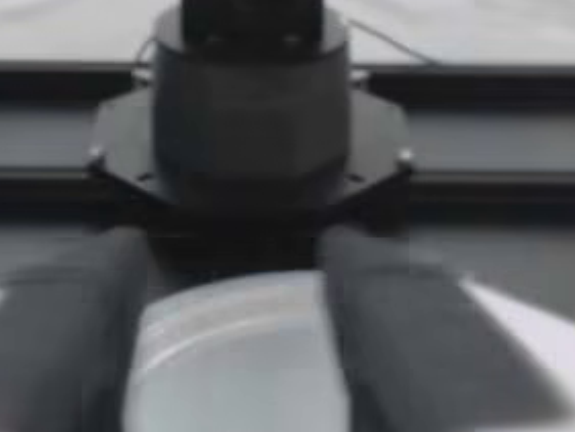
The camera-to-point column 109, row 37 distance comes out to 102 centimeters.
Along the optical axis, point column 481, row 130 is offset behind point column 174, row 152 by 13 centimeters.
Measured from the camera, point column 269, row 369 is 63 centimeters away.
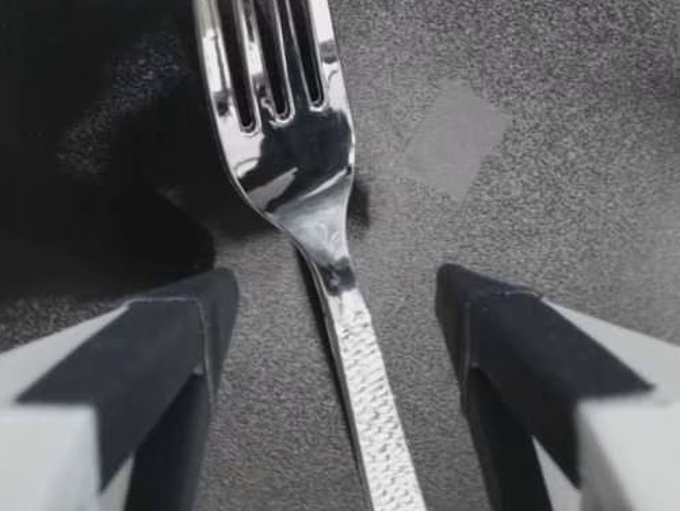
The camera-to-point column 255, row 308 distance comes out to 17 centimeters.
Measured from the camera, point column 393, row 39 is 16 centimeters away.
